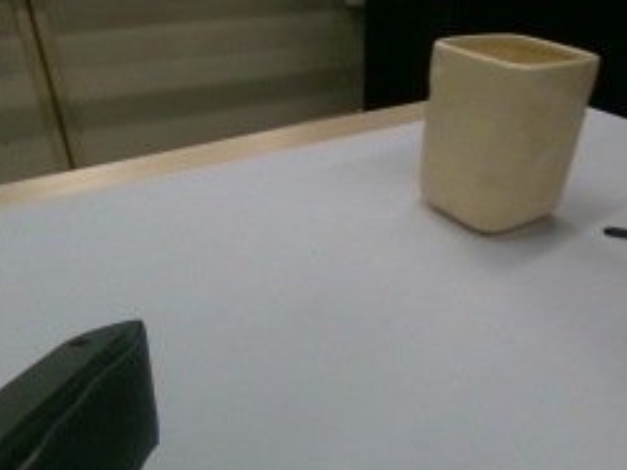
Across, is the cup located at 506,125 bigger than 6.3 centimeters?
a: No
b: Yes
b: Yes
What depth would a depth sensor at the camera report for the cup located at 506,125?
a: 32.2 centimeters
b: 16.9 centimeters
a: 32.2 centimeters
